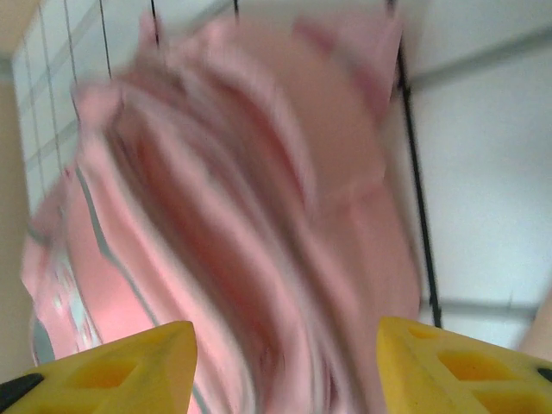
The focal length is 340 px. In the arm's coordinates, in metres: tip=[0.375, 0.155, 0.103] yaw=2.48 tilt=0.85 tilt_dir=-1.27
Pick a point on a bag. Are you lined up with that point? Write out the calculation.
Bag: at (241, 224)
Where the gripper would land if lowered vertically: (402, 285)
Error right in the image ~ -0.044 m
Error up in the image ~ 0.028 m
Image right, in the arm's axes = (cos(yaw), sin(yaw)) = (cos(2.48), sin(2.48)) = (-0.789, 0.614)
Image up, in the arm's axes = (-sin(yaw), cos(yaw)) = (-0.614, -0.789)
Move = error right * image right + error up * image up = -0.044 * (-0.789, 0.614) + 0.028 * (-0.614, -0.789) = (0.018, -0.049) m
Target = tip + move = (0.375, 0.155) + (0.018, -0.049) = (0.393, 0.106) m
Distance to move = sqrt(0.018**2 + (-0.049)**2) = 0.052 m
Lined up (within 0.02 m)? 0.052 >= 0.02, so no
